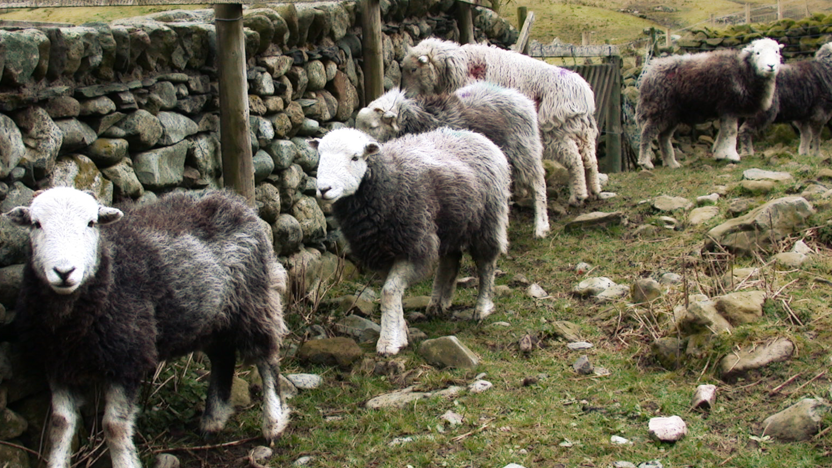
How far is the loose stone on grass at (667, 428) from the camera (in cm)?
425.0
